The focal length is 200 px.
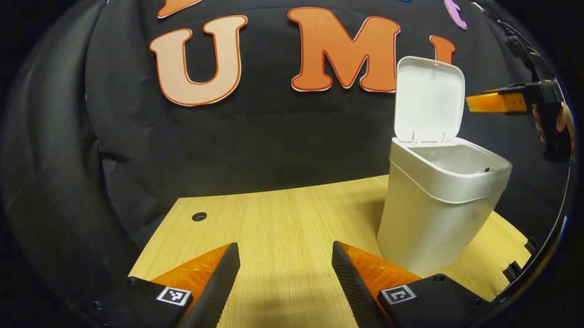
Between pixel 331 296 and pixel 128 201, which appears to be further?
pixel 128 201

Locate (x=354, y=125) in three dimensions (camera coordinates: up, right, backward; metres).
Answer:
(0.137, 0.197, -0.581)

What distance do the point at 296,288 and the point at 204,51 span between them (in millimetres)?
694

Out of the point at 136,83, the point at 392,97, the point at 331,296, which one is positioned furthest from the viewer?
the point at 392,97

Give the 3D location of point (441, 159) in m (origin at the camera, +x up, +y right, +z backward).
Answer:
(0.011, 0.342, -0.350)

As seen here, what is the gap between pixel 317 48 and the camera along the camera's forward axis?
0.448 m

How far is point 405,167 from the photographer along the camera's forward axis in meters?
0.293

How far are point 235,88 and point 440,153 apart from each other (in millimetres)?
545

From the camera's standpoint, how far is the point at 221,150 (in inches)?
22.15

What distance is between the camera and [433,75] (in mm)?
275

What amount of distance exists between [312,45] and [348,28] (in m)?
0.138

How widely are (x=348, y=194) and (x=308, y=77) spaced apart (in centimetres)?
45.2

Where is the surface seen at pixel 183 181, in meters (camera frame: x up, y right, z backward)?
(-0.069, -0.374, -0.596)

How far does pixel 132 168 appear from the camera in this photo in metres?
0.477

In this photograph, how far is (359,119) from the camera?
1.881 feet

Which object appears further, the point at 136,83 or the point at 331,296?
the point at 136,83

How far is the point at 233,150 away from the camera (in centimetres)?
57.0

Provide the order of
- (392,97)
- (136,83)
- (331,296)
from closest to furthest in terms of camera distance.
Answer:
1. (331,296)
2. (136,83)
3. (392,97)

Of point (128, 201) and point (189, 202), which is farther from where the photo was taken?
point (189, 202)

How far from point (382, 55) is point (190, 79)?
22.62 inches

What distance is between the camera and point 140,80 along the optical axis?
39.4 cm

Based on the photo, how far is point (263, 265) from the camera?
15.42 inches

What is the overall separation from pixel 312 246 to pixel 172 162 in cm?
51.9
